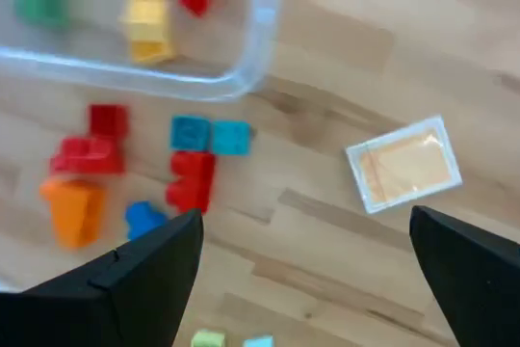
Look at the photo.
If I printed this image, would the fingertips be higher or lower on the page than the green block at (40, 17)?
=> The fingertips are lower in the image.
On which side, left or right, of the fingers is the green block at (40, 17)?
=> Confirmed: left.
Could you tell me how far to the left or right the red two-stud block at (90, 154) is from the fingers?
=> 20.3 centimetres left to line up with the red two-stud block at (90, 154).
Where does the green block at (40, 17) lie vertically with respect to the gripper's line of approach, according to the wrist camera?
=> Offset is 9.0 centimetres up.
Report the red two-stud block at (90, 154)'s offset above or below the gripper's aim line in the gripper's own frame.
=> The up/down move of the end effector in its own frame that lines it up with the red two-stud block at (90, 154) is 3.6 centimetres down.
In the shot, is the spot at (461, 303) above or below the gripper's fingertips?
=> The spot at (461, 303) appears below the gripper's fingertips in the shot.
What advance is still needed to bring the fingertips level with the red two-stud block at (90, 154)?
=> Approximately 20.0 centimetres.
